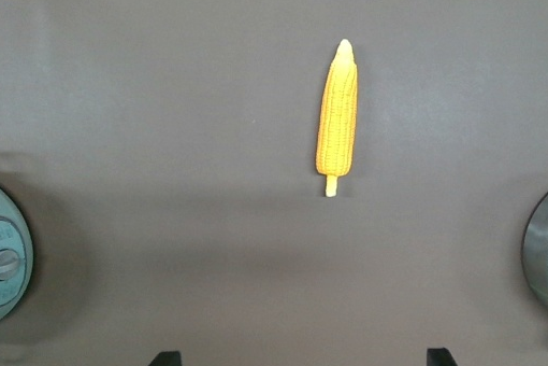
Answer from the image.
In the real world, how long is the corn? Report lengths in cm. -> Around 20.9 centimetres.
What width must the gripper clear to close on the corn? Report lengths in cm. -> Around 4.7 centimetres.
